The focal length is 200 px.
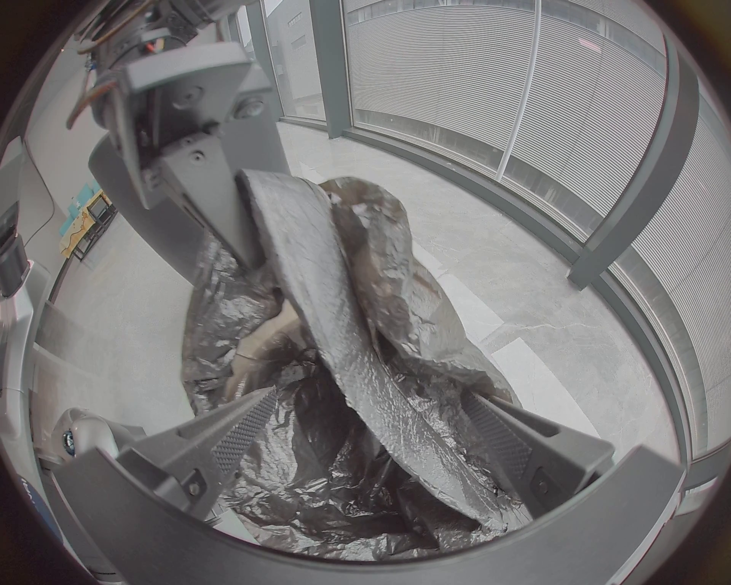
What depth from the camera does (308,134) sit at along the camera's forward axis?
1.206m

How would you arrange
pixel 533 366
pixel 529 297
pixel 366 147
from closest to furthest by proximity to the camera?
1. pixel 533 366
2. pixel 529 297
3. pixel 366 147

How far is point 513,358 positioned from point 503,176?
65.4 cm

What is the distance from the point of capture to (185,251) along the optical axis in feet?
0.795

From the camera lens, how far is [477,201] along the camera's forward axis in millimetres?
636

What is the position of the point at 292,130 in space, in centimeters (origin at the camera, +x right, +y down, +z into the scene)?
(-62.6, -141.1, 135.6)

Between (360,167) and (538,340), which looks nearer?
(538,340)

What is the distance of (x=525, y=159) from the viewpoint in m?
0.468

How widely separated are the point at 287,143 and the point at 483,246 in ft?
4.723

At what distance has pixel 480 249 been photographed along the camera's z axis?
0.508 meters

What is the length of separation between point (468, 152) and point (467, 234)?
0.415 meters

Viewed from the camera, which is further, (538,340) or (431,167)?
(431,167)

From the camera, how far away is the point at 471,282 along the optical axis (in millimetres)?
452

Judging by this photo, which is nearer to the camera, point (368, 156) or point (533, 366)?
point (533, 366)

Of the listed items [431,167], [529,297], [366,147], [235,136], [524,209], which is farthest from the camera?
[366,147]

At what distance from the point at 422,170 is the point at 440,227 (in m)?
0.391

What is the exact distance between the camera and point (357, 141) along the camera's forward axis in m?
1.008

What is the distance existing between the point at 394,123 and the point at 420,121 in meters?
0.182

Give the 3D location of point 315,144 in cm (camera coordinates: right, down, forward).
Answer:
(-30.8, -92.7, 104.0)

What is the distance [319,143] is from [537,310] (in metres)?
1.388

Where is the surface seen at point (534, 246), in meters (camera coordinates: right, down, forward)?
(0.553, -0.148, 0.507)

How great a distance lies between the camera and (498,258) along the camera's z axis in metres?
0.488

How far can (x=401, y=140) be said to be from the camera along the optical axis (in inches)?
33.36
